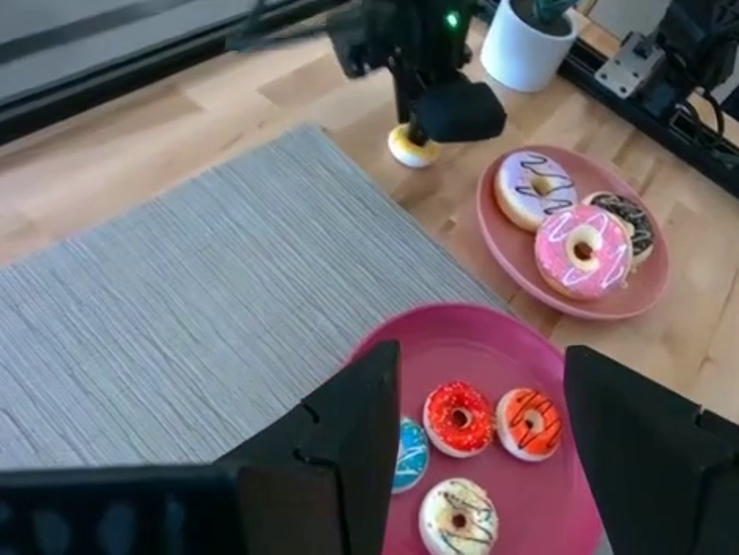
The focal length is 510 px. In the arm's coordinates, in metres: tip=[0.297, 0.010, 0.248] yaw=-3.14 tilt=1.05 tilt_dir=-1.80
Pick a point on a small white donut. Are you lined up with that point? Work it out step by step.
Small white donut: pixel (459, 521)
Spot straight below the gripper: (304, 552)
Offset right in the picture ≈ 0.087 m
Offset up in the picture ≈ 0.020 m
Picture right, in the arm's axes = (cos(yaw), sin(yaw)) = (cos(-3.14), sin(-3.14)) = (-1.000, -0.002)
Picture up, in the arm's axes = (-sin(yaw), cos(yaw)) = (0.002, -1.000)
Move = offset right * picture right + offset up * picture up = 0.087 * (-1.000, -0.002) + 0.020 * (0.002, -1.000) = (-0.087, -0.020) m
Target = tip + move = (0.297, 0.010) + (-0.087, -0.020) = (0.210, -0.010) m
Distance to move = sqrt((-0.087)^2 + (-0.020)^2) = 0.089 m
Lined up (within 0.02 m)? 0.089 >= 0.02, so no
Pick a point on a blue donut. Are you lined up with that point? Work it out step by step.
Blue donut: pixel (413, 443)
Spot straight below the gripper: (304, 552)
Offset right in the picture ≈ 0.054 m
Offset up in the picture ≈ 0.062 m
Picture right, in the arm's axes = (cos(yaw), sin(yaw)) = (cos(-3.14), sin(-3.14)) = (-1.000, -0.002)
Picture up, in the arm's axes = (-sin(yaw), cos(yaw)) = (0.002, -1.000)
Move = offset right * picture right + offset up * picture up = 0.054 * (-1.000, -0.002) + 0.062 * (0.002, -1.000) = (-0.054, -0.062) m
Target = tip + move = (0.297, 0.010) + (-0.054, -0.062) = (0.243, -0.052) m
Distance to move = sqrt((-0.054)^2 + (-0.062)^2) = 0.082 m
Lined up (within 0.02 m)? 0.082 >= 0.02, so no
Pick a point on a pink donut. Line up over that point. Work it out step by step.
Pink donut: pixel (582, 242)
Spot straight below the gripper: (304, 552)
Offset right in the picture ≈ 0.190 m
Offset up in the picture ≈ 0.246 m
Picture right, in the arm's axes = (cos(yaw), sin(yaw)) = (cos(-3.14), sin(-3.14)) = (-1.000, -0.002)
Picture up, in the arm's axes = (-sin(yaw), cos(yaw)) = (0.002, -1.000)
Move = offset right * picture right + offset up * picture up = 0.190 * (-1.000, -0.002) + 0.246 * (0.002, -1.000) = (-0.190, -0.246) m
Target = tip + move = (0.297, 0.010) + (-0.190, -0.246) = (0.107, -0.236) m
Distance to move = sqrt((-0.190)^2 + (-0.246)^2) = 0.311 m
Already lined up (within 0.02 m)? 0.311 >= 0.02, so no
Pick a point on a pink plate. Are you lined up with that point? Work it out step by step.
Pink plate: pixel (465, 342)
Spot straight below the gripper: (304, 552)
Offset right in the picture ≈ 0.096 m
Offset up in the picture ≈ 0.149 m
Picture right, in the arm's axes = (cos(yaw), sin(yaw)) = (cos(-3.14), sin(-3.14)) = (-1.000, -0.002)
Picture up, in the arm's axes = (-sin(yaw), cos(yaw)) = (0.002, -1.000)
Move = offset right * picture right + offset up * picture up = 0.096 * (-1.000, -0.002) + 0.149 * (0.002, -1.000) = (-0.096, -0.149) m
Target = tip + move = (0.297, 0.010) + (-0.096, -0.149) = (0.201, -0.139) m
Distance to move = sqrt((-0.096)^2 + (-0.149)^2) = 0.177 m
Lined up (within 0.02 m)? 0.177 >= 0.02, so no
